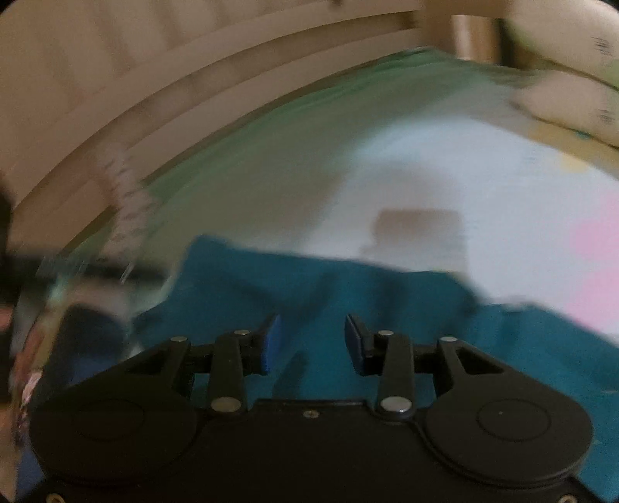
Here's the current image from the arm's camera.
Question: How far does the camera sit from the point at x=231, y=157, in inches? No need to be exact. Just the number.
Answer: 22

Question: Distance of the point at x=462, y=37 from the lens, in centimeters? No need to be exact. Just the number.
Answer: 66

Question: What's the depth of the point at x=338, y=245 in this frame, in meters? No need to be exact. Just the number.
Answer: 0.31

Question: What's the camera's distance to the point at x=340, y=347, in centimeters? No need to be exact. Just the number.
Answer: 21

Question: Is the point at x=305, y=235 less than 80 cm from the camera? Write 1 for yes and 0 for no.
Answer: 1

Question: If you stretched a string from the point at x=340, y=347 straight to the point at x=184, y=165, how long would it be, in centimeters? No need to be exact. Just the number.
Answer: 58

